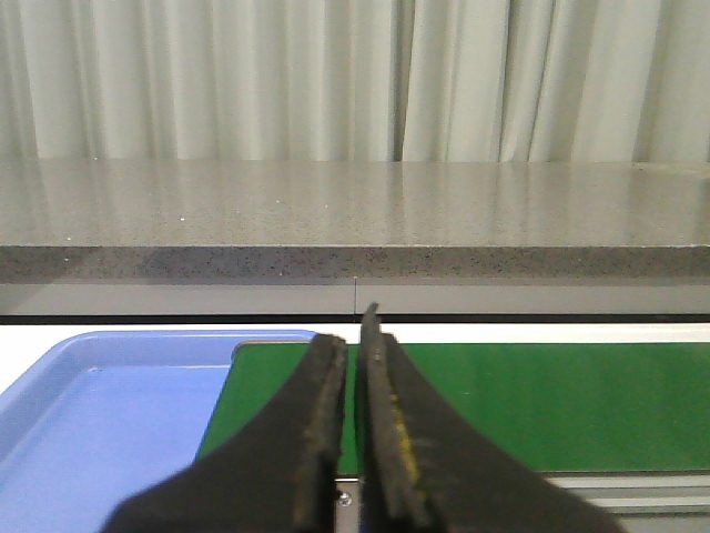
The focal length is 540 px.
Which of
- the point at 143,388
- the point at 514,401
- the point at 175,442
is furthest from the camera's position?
the point at 143,388

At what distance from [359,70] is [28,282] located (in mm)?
729

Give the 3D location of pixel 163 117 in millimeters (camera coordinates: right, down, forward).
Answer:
(-394, -255, 1122)

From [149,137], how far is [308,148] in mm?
331

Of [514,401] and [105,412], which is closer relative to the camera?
[514,401]

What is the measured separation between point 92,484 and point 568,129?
1.098 meters

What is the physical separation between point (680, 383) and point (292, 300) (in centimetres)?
38.8

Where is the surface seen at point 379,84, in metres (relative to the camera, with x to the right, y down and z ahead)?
(0.049, -0.320, 1.115)

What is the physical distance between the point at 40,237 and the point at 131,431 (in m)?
0.312

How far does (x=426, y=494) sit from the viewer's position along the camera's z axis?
0.062m

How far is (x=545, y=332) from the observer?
61.9 cm

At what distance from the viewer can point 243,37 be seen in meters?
1.066

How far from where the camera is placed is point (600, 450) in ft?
1.050

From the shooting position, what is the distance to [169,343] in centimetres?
53.1

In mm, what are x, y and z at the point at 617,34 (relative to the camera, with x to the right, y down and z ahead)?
(527, -416, 1106)

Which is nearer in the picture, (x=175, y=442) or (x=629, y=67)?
(x=175, y=442)

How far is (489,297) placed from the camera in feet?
2.053

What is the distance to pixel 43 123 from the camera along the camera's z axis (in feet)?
3.669

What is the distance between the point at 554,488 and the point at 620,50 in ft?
4.073

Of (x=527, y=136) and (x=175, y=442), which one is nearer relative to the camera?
(x=175, y=442)

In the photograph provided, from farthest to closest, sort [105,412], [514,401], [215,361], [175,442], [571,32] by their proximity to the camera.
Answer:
[571,32]
[215,361]
[105,412]
[175,442]
[514,401]

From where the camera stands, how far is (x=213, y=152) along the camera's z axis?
3.768 feet

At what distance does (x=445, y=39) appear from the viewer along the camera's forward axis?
3.624ft
